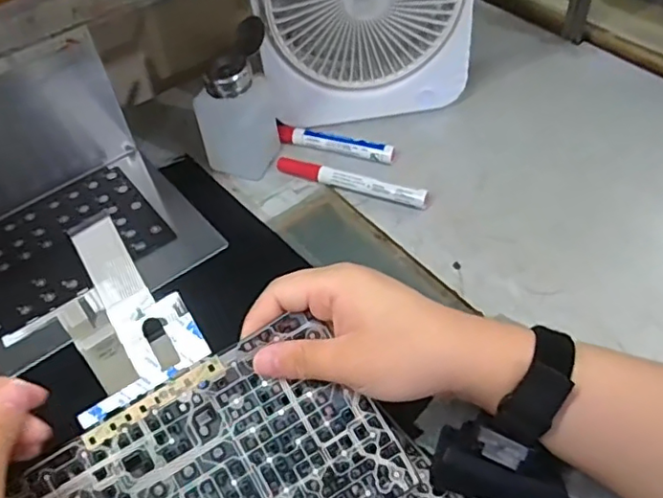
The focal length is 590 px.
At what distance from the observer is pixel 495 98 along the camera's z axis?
586 mm

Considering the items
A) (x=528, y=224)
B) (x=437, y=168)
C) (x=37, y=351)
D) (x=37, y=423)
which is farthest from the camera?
(x=437, y=168)

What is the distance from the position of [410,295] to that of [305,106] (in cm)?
29.0

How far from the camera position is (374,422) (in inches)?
13.10

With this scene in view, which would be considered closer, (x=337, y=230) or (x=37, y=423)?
(x=37, y=423)

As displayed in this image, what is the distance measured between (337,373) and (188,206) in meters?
0.26

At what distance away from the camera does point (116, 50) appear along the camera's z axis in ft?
2.10

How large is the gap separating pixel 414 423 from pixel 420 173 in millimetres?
245

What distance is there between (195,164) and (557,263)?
33.8 centimetres

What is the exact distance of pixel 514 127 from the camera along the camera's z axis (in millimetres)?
555

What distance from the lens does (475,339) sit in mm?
316

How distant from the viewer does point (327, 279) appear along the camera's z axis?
0.33 metres

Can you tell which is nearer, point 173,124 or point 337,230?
point 337,230

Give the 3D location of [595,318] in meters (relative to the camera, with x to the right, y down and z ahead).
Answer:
(0.191, 0.050, 0.424)

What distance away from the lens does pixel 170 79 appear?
2.282ft

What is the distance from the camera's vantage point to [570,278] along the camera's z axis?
1.461 ft

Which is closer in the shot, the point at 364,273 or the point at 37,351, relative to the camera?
the point at 364,273

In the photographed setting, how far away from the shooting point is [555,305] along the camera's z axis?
1.407ft

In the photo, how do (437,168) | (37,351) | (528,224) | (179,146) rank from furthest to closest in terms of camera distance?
(179,146), (437,168), (528,224), (37,351)

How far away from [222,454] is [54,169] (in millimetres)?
373

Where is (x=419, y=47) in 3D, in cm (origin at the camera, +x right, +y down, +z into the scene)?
(8.1, -18.5, 54.4)

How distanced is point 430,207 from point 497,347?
210 mm

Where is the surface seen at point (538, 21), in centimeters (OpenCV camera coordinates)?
(24.1, -26.5, 69.4)
